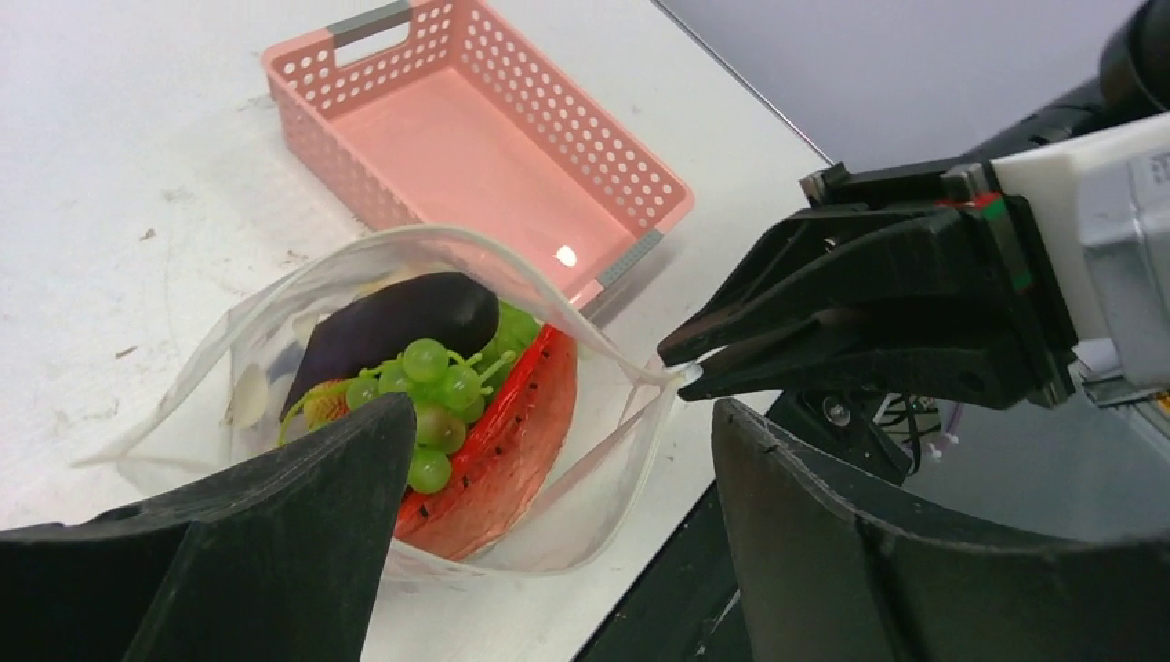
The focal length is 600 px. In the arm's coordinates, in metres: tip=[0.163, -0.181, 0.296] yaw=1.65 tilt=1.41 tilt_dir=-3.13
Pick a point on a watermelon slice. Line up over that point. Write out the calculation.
Watermelon slice: pixel (453, 520)
Spot straight below the gripper: (461, 519)
Offset right in the image ≈ -0.004 m
Offset up in the image ≈ 0.000 m
Image right, in the arm's axes = (cos(yaw), sin(yaw)) = (cos(1.65), sin(1.65)) = (-0.079, 0.997)
Image up, in the arm's axes = (-sin(yaw), cos(yaw)) = (-0.997, -0.079)
Move = offset right × image right + offset up × image up = -0.004 × (-0.079, 0.997) + 0.000 × (-0.997, -0.079) = (0.000, -0.004) m
New position = tip + move = (0.163, -0.181) + (0.000, -0.004) = (0.163, -0.185) m
Length of the move = √(0.000² + (-0.004)²) = 0.004 m
Lined up before moving (within 0.02 m)? 0.004 < 0.02, so yes
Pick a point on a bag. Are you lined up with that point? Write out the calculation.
Bag: pixel (213, 426)
Spot straight below the gripper: (461, 519)
Offset right in the image ≈ -0.141 m
Offset up in the image ≈ 0.076 m
Image right, in the arm's axes = (cos(yaw), sin(yaw)) = (cos(1.65), sin(1.65)) = (-0.079, 0.997)
Image up, in the arm's axes = (-sin(yaw), cos(yaw)) = (-0.997, -0.079)
Move = offset right × image right + offset up × image up = -0.141 × (-0.079, 0.997) + 0.076 × (-0.997, -0.079) = (-0.065, -0.147) m
New position = tip + move = (0.163, -0.181) + (-0.065, -0.147) = (0.098, -0.328) m
Length of the move = √((-0.065)² + (-0.147)²) = 0.161 m
Lined up (within 0.02 m)? 0.161 ≥ 0.02, so no
